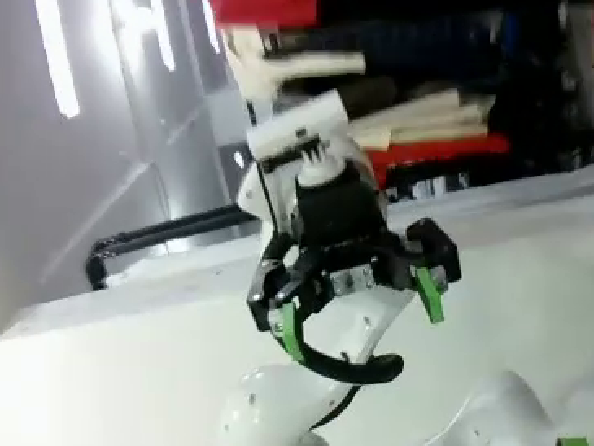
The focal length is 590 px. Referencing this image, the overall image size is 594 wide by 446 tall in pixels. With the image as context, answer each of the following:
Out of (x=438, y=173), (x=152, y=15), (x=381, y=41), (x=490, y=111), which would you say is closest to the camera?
(x=381, y=41)

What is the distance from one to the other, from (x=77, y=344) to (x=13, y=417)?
0.486 meters

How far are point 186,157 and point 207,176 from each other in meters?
0.538

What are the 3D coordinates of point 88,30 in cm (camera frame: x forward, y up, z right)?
(319.1, 112.6, -123.0)

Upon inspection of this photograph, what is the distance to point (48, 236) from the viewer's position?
8.108 ft

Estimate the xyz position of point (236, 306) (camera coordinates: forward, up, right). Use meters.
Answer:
(1.804, -0.254, -0.188)

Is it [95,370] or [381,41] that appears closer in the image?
[381,41]

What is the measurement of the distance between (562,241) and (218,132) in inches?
168.20

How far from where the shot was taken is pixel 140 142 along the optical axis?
3819 millimetres

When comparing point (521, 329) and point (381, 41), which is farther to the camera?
point (521, 329)

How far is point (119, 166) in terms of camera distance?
11.191ft

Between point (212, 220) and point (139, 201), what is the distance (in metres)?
1.628

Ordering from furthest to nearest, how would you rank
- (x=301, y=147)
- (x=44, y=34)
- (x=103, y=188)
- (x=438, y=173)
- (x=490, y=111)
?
(x=103, y=188), (x=44, y=34), (x=438, y=173), (x=490, y=111), (x=301, y=147)

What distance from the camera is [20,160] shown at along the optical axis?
7.637ft

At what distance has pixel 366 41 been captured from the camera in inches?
64.43

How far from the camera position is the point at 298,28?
1630 mm

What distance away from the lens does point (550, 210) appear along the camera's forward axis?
1916 mm

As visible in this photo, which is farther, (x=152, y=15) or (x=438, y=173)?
(x=152, y=15)

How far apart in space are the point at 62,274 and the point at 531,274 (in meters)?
1.949

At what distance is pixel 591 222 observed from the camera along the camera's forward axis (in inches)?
70.04

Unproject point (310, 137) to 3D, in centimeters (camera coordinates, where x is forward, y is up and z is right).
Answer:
(44.8, 6.5, 0.9)

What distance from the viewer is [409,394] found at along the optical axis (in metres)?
1.964

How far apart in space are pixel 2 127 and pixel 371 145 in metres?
1.494
